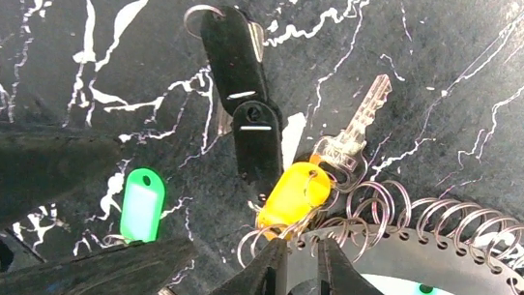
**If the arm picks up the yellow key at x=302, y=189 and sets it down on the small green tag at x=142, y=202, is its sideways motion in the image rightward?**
No.

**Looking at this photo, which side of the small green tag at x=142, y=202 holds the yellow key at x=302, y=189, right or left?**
Right.

